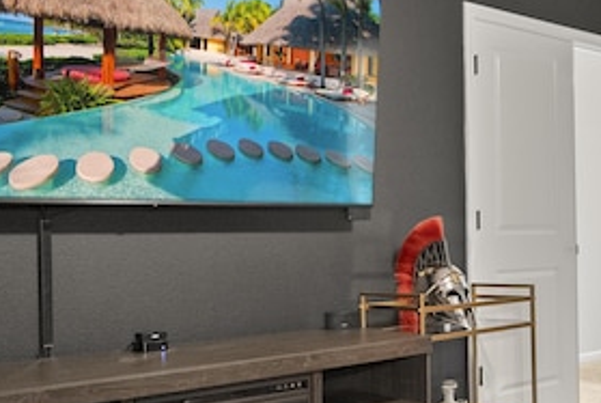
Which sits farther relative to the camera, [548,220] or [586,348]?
[586,348]

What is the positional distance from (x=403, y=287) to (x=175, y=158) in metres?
1.15

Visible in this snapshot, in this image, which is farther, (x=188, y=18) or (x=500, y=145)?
(x=500, y=145)

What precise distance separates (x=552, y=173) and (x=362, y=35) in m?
1.52

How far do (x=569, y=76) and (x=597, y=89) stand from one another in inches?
90.2

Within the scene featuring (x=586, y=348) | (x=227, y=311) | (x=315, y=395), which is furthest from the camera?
(x=586, y=348)

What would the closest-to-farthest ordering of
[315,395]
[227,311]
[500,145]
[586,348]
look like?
[315,395] → [227,311] → [500,145] → [586,348]

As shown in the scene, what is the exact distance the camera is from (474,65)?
13.1 ft

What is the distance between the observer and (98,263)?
2911 mm

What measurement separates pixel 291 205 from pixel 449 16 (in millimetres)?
1394

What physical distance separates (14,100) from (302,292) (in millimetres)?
1318

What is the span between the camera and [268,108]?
3.14 metres

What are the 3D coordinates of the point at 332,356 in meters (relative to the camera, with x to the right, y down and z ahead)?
(0.11, 0.52, 2.71)

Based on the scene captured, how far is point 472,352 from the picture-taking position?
367 centimetres

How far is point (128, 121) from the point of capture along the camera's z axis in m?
2.85

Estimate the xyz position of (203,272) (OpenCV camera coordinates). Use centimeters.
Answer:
(-35, 27, 313)

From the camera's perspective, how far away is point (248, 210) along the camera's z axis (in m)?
3.26

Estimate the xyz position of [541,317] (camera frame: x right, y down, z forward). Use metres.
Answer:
(1.28, 0.62, 4.15)

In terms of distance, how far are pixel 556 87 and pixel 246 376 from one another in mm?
2686

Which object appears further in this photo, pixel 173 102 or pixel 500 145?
pixel 500 145

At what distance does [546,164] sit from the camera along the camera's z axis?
168 inches

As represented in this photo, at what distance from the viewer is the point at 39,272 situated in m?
2.79

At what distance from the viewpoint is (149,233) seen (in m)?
3.03
